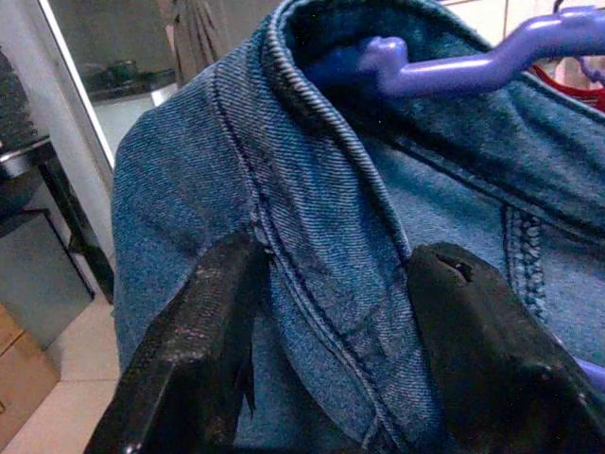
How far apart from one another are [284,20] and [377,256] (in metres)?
0.06

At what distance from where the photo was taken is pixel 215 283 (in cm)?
7.5

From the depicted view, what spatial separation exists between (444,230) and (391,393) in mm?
51

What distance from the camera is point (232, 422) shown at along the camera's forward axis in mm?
70

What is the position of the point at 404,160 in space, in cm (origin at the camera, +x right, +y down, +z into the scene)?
(3.0, -2.1, 12.0)

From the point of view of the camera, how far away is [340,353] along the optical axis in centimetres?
9.5

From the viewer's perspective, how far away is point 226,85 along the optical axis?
0.301 ft

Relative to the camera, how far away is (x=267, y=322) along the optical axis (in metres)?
0.10

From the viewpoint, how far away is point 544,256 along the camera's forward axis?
0.389ft

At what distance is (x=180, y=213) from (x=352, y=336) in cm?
6.0

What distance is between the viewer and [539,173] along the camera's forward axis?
114 mm

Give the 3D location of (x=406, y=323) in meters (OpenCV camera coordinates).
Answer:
(0.025, 0.024, 0.094)

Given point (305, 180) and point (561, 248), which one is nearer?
point (305, 180)

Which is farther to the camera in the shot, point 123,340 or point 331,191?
point 123,340

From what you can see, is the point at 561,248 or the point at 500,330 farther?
the point at 561,248

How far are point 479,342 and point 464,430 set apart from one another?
0.79 inches

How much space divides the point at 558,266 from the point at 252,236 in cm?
9.4

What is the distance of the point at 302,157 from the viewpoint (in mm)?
89

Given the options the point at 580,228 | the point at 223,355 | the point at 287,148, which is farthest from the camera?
the point at 580,228

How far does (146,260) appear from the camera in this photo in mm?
120

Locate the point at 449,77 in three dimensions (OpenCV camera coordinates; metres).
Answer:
(0.034, -0.035, 0.091)

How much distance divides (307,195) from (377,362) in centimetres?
4.4

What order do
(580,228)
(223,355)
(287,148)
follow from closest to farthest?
1. (223,355)
2. (287,148)
3. (580,228)
